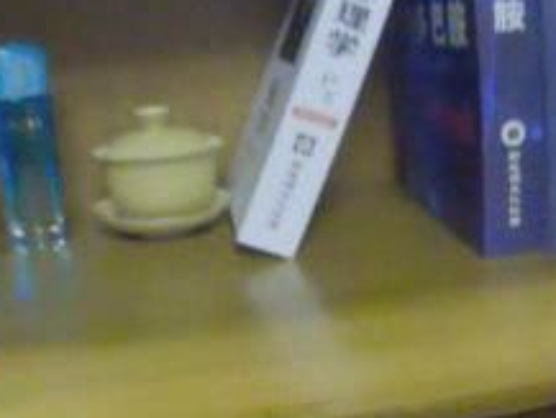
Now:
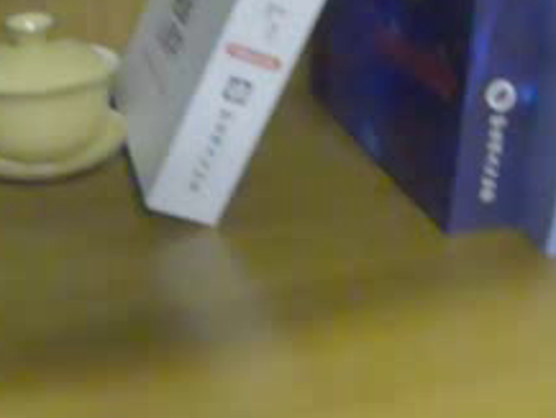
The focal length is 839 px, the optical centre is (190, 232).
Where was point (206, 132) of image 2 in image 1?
[281, 178]
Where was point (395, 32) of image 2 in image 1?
[439, 103]
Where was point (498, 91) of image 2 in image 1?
[510, 130]
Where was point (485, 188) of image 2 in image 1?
[512, 215]
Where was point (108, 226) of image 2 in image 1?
[210, 265]
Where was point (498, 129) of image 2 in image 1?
[515, 162]
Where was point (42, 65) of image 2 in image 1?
[160, 142]
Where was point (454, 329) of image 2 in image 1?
[476, 306]
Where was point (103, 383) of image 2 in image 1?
[188, 339]
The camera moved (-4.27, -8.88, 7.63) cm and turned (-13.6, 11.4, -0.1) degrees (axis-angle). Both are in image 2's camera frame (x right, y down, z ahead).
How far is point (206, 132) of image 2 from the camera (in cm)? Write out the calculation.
Match in image 1: (281, 178)
Lens distortion: too large to triangulate
Depth ≈ 34.5 cm
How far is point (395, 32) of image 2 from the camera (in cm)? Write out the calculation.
Match in image 1: (439, 103)
Lens distortion: too large to triangulate
Depth ≈ 37.4 cm
